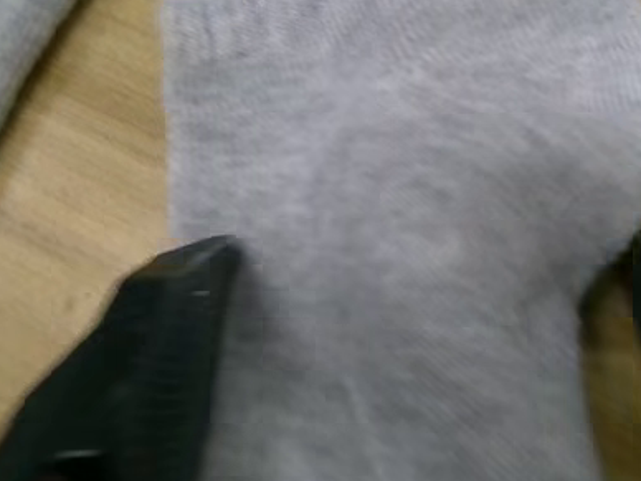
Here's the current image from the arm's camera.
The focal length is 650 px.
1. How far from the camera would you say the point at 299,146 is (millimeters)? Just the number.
109
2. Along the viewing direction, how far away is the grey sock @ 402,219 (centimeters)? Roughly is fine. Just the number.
9
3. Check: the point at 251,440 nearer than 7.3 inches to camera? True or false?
True.
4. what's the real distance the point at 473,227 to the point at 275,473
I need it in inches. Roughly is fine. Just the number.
2
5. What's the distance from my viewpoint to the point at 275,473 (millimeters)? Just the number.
96
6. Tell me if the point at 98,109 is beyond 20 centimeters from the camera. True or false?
False.
